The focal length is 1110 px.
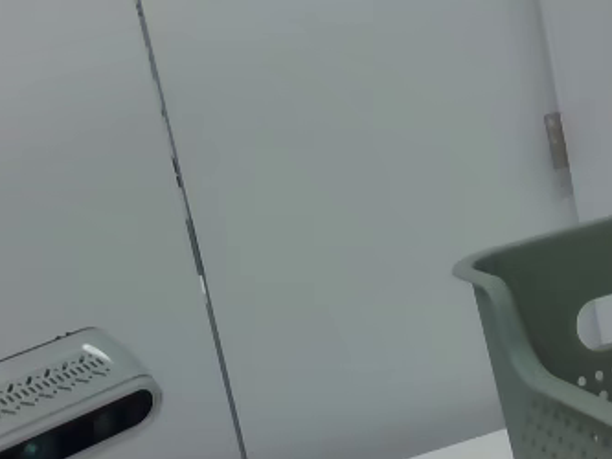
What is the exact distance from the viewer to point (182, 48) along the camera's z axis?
0.843m

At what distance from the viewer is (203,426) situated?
2.902 feet

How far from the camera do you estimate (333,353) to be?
2.928 feet

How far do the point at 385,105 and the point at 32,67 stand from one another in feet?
0.890

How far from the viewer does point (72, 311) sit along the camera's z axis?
0.856 m

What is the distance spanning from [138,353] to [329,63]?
0.271m

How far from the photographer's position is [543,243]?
0.549 m

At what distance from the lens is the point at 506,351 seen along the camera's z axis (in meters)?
0.469

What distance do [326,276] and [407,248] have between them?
0.068 m

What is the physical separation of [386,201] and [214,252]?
142 millimetres

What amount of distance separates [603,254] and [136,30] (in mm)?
421

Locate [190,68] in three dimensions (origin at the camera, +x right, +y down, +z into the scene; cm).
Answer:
(-8.8, -12.3, 84.6)

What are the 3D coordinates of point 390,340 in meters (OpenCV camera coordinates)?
(0.068, 0.089, 0.897)

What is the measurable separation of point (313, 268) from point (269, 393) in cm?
10.7

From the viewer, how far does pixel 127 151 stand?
847 mm

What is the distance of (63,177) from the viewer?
0.842m

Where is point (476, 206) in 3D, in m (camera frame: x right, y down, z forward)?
(0.136, -0.018, 0.891)

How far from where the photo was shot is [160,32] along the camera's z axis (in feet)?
2.752
